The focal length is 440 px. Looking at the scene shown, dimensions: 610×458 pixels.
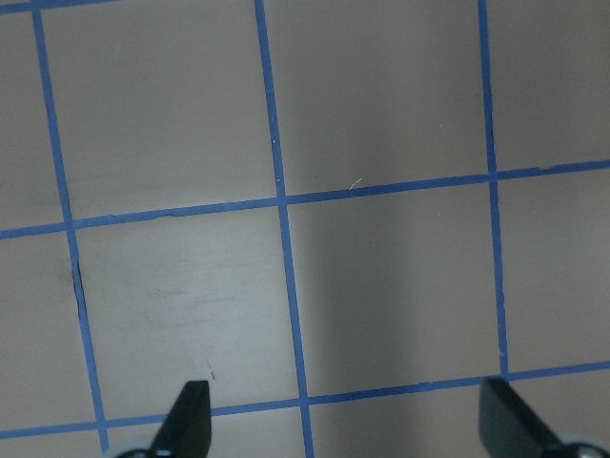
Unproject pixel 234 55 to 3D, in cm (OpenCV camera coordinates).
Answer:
(-8.2, -19.0, 48.6)

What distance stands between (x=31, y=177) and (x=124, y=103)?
134 millimetres

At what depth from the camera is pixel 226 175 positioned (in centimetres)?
49.8

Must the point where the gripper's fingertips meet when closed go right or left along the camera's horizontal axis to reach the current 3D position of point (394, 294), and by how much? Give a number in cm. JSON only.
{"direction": "right", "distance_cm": 8.7}

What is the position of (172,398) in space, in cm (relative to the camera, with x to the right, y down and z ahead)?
(-16.1, 20.1, 52.0)

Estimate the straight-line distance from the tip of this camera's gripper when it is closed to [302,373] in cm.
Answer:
37.8

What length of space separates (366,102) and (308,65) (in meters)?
0.076

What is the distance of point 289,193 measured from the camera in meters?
0.501

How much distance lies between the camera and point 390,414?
52.8cm

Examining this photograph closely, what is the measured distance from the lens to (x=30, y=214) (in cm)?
49.7

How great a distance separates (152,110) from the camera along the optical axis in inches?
19.26

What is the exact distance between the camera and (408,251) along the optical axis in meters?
0.510

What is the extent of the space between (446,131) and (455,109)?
0.026 meters

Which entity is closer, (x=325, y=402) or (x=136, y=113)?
(x=136, y=113)

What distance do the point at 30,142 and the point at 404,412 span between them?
20.88 inches

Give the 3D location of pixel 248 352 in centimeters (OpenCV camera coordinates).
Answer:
(-7.2, 14.5, 51.7)

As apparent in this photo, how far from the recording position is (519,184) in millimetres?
505

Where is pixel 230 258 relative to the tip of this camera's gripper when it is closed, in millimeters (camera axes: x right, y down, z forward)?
(-103, -24, 346)

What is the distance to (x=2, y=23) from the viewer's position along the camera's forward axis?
0.477 meters

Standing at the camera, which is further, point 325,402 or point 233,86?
point 325,402

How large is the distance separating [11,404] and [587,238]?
70.3 centimetres

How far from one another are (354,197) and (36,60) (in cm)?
38.1

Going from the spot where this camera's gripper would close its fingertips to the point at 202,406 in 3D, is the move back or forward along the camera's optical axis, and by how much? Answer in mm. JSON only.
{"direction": "back", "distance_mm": 26}

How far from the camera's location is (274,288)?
0.511 m
